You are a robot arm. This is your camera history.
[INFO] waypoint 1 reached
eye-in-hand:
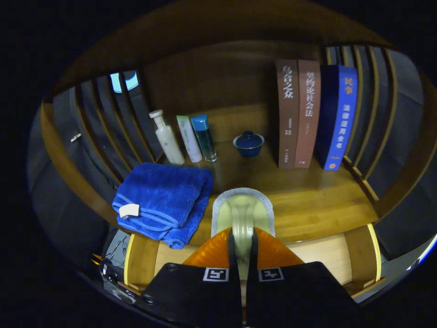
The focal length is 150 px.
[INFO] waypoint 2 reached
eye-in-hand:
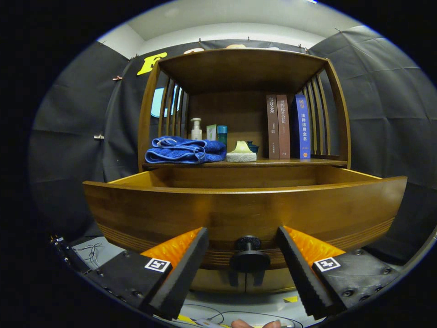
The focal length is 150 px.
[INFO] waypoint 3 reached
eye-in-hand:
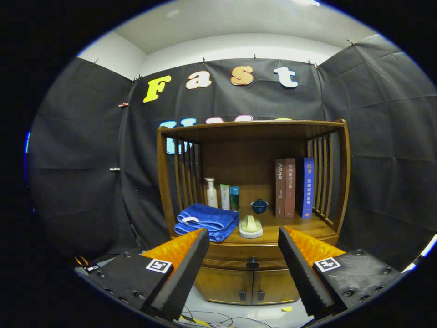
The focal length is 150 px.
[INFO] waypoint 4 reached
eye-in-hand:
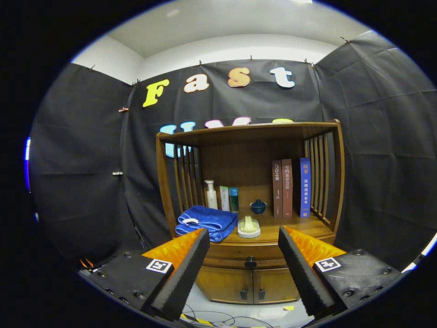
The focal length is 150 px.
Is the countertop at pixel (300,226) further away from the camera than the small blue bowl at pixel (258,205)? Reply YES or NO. NO.
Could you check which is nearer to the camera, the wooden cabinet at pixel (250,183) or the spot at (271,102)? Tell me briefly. The wooden cabinet at pixel (250,183), I think.
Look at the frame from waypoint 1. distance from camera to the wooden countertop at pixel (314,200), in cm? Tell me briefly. About 22.5 cm.
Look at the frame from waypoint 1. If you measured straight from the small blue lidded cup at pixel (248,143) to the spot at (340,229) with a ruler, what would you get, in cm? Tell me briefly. Best guess: 28.6 cm.
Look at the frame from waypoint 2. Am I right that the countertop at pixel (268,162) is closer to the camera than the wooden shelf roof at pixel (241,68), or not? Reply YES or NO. YES.
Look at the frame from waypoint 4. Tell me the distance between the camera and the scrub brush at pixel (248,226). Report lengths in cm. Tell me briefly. 42.1 cm from the camera.
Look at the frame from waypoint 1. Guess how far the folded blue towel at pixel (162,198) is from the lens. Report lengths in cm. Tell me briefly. It's 24.0 cm away.
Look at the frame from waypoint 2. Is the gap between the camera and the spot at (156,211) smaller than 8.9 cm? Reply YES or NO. NO.
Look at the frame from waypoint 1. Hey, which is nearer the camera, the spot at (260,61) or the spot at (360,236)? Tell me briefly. That's the spot at (360,236).
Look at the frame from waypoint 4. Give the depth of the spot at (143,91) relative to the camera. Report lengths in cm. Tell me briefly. 128.2 cm or so.
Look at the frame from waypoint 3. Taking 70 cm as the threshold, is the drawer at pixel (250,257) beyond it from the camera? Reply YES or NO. NO.
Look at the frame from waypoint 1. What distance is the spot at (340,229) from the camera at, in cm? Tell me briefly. Depth: 15.8 cm.
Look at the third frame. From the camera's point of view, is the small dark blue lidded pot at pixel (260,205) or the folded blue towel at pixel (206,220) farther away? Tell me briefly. The small dark blue lidded pot, I'd say.
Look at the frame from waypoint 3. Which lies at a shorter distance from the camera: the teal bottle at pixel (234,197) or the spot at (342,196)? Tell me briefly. The closer one is the spot at (342,196).
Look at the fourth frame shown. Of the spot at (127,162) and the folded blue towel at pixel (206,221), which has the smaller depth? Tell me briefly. Pretty sure it's the folded blue towel at pixel (206,221).
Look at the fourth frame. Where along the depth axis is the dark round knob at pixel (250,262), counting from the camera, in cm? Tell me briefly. I'd say 34.6 cm.
